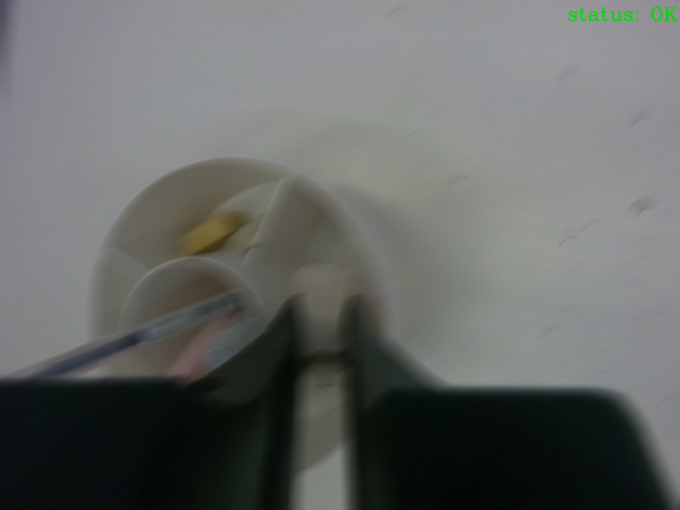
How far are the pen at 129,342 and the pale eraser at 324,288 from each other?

~8.9 centimetres

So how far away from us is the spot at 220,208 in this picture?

~25.2 centimetres

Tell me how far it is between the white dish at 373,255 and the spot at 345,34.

~16.2 centimetres

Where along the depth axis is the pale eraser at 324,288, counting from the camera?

~13.2 centimetres

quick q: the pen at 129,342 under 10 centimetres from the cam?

no

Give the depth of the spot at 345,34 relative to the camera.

~25.8 centimetres

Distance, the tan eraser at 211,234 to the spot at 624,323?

~23.4 centimetres

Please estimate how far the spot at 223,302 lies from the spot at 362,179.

~12.1 centimetres

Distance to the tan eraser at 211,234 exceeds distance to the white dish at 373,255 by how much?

~5.8 centimetres

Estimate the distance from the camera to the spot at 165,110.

~29.6 centimetres

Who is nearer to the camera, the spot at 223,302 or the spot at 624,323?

the spot at 223,302

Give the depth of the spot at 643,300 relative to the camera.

~22.1 centimetres

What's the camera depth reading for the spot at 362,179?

~26.0 centimetres

